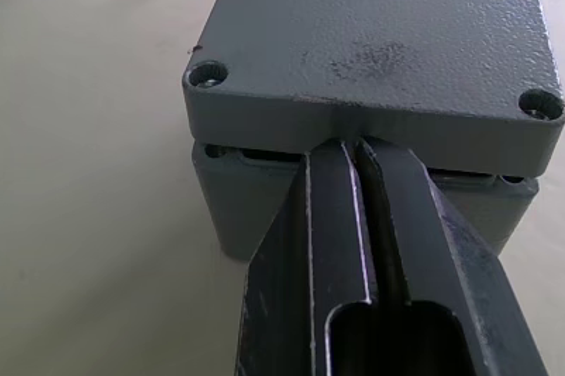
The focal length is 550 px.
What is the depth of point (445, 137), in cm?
9.5
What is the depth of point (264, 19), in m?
0.111
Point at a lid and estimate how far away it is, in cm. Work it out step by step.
Location: (375, 17)
Opposite edges: (210, 16), (550, 52)
Size in pixels = √((550 - 210)² + (52 - 16)²) = 342 px
Physical size ≈ 6.7 cm
Distance from the camera = focal length × physical size / size in pixels = 550 × 6.7 / 342 = 10.8 cm
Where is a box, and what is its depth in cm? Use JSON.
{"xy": [230, 203], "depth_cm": 11.6}
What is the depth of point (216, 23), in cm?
11.1
